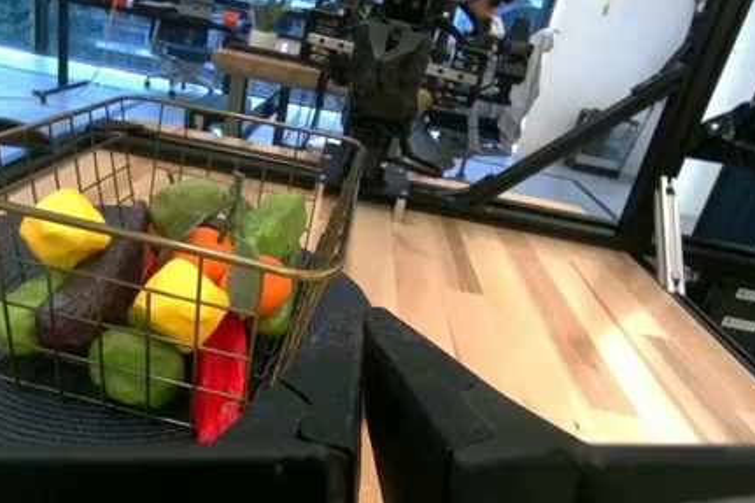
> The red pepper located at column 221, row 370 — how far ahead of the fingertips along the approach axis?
17.6 cm
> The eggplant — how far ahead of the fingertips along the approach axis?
20.0 cm
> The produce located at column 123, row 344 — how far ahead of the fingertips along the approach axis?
17.7 cm
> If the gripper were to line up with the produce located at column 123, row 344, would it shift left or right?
left
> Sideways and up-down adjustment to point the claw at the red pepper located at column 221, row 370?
left by 5.8 cm and down by 12.4 cm
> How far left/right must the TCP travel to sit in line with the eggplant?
left by 13.5 cm
